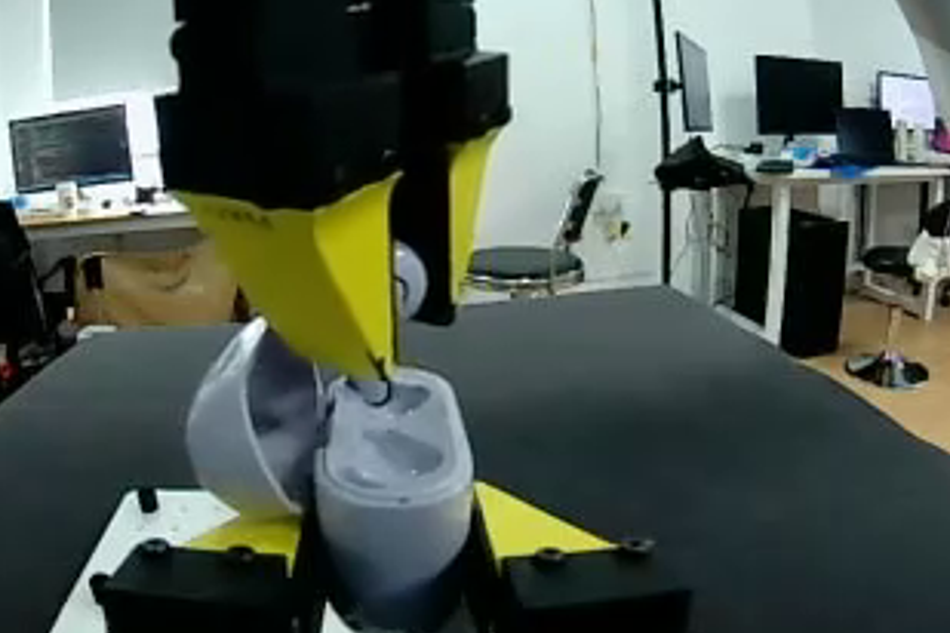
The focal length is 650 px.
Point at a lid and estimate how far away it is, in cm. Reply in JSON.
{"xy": [244, 422], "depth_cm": 9.5}
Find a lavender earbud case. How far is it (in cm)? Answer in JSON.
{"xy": [391, 487], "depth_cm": 9.1}
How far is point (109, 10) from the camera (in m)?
2.703
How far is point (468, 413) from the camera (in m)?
0.437
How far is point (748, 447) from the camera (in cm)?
33.9
